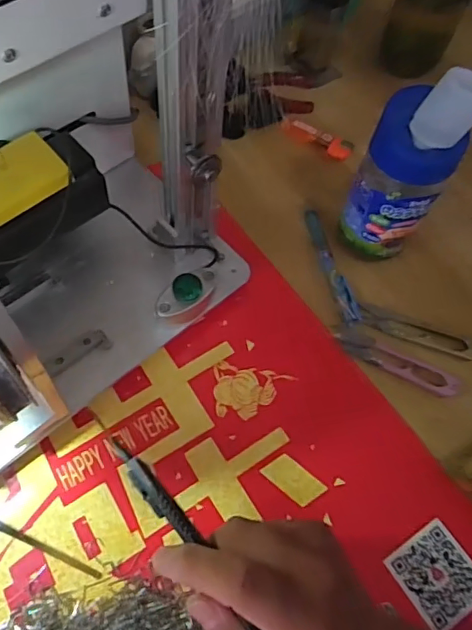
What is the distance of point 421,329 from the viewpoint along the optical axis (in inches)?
18.39

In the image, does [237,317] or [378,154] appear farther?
[237,317]

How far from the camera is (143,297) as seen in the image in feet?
1.446

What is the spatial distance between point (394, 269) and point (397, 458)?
167 millimetres

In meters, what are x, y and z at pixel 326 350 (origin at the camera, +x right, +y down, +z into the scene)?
(0.072, 0.026, 0.453)

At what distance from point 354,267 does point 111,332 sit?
0.229 m

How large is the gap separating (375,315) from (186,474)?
208 millimetres

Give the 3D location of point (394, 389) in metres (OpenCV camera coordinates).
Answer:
(0.122, 0.055, 0.440)

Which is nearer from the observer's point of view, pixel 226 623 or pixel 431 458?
pixel 226 623

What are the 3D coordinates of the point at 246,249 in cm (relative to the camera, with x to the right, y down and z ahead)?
(0.8, -6.3, 49.2)

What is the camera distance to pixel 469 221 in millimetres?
529

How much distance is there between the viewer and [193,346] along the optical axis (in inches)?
17.60

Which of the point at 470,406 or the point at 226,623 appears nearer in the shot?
the point at 226,623

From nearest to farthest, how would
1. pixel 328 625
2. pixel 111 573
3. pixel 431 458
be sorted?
1. pixel 328 625
2. pixel 111 573
3. pixel 431 458

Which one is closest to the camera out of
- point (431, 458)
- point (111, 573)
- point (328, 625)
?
point (328, 625)

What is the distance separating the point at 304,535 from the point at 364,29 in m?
0.544

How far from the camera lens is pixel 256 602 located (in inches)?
10.36

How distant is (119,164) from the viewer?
49.4cm

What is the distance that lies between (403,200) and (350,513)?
23.5 cm

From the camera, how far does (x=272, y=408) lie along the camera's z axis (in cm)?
42.9

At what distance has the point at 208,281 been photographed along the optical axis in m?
0.421

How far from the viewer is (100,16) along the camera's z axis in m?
0.319

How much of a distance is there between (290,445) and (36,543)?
192mm
